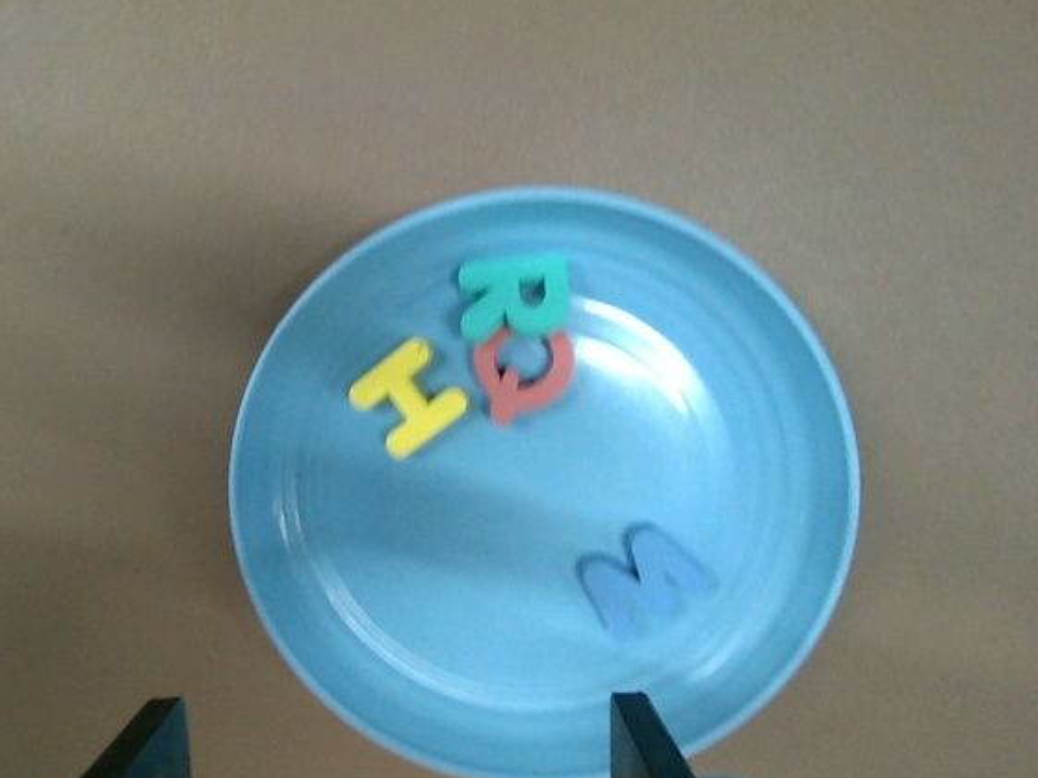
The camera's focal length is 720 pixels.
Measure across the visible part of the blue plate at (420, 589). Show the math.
True span ≈ 19.4 cm
Edge pixels: (248, 582), (840, 389)
Span in the image = √((840 − 248)² + (582 − 389)²) = 623 px
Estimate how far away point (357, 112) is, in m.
0.226
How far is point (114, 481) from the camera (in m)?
0.262
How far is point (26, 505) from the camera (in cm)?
26.8
